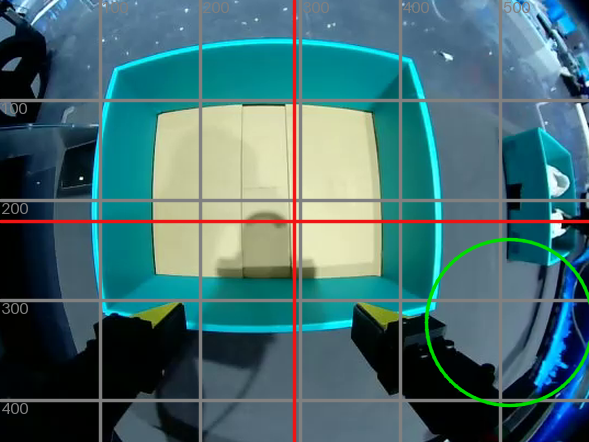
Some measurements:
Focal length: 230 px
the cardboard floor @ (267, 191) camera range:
33.0 cm
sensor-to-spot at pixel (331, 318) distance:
21.0 cm
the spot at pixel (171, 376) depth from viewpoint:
31.8 cm
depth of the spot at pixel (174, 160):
31.4 cm
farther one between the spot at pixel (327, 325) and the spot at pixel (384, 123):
the spot at pixel (384, 123)
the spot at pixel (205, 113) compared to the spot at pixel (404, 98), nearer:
the spot at pixel (404, 98)
